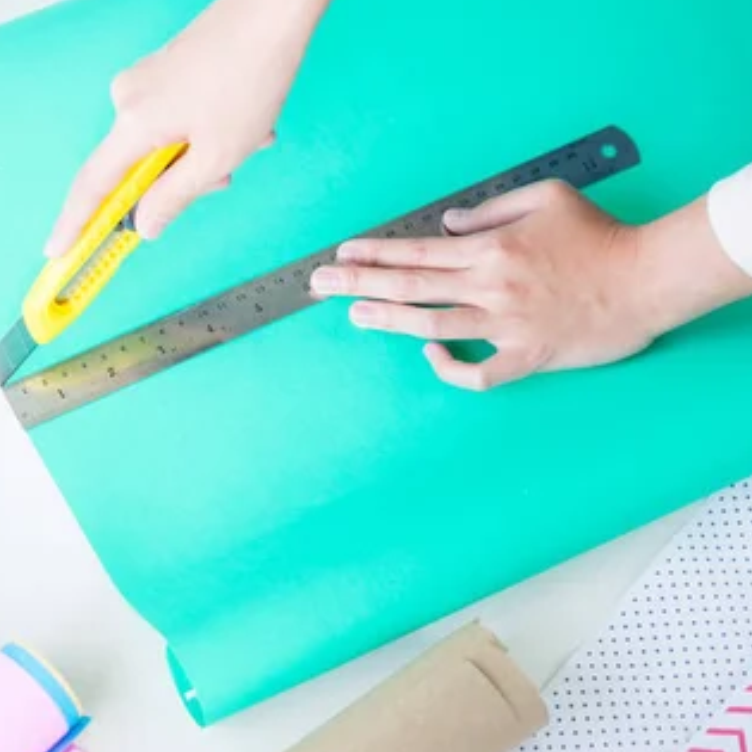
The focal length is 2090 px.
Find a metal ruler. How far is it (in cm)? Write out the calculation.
Pixel: (282, 290)
Endpoints: (15, 409), (626, 137)
Size in pixels = √((626 - 15)² + (409 - 137)²) = 669 px
Actual size ≈ 30.5 cm
Distance = focal length · actual size / size in pixels = 2090 · 30.5 / 669 = 95.3 cm
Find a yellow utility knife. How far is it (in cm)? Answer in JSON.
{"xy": [82, 268], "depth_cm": 89.3}
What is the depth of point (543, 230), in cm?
94.6
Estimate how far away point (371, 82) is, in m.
0.998
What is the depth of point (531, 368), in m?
0.937
